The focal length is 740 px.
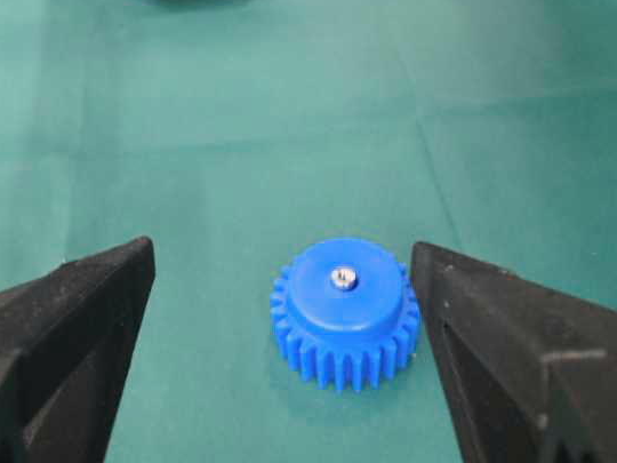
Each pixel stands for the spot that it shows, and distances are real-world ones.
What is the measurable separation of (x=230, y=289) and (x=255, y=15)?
0.276m

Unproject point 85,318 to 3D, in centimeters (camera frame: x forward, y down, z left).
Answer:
(11.1, 1.3, 3.4)

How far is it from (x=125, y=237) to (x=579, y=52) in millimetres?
362

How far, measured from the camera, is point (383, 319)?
36.1cm

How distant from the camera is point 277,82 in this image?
0.554 m

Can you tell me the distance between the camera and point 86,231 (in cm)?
46.5

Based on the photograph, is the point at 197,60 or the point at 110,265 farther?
the point at 197,60

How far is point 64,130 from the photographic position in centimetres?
52.7

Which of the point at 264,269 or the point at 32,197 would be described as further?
the point at 32,197

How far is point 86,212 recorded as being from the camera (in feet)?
1.561

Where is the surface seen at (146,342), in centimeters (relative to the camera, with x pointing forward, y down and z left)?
(41.1, 6.2, 9.0)

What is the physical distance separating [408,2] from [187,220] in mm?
280

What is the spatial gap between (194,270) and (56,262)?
0.086 m

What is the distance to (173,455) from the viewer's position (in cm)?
36.8

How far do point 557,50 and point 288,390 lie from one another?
0.344 m

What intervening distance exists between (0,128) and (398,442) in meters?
0.360

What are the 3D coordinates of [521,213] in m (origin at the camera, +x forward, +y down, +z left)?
(0.465, -0.011, -0.132)

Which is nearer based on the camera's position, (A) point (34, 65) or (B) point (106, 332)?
(B) point (106, 332)

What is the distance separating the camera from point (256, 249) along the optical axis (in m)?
0.452

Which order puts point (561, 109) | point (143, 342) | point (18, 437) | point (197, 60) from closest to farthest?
point (18, 437)
point (143, 342)
point (561, 109)
point (197, 60)

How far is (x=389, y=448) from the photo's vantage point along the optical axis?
0.367 metres

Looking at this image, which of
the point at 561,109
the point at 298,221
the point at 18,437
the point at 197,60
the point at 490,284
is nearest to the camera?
the point at 18,437

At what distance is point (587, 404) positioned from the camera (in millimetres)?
84
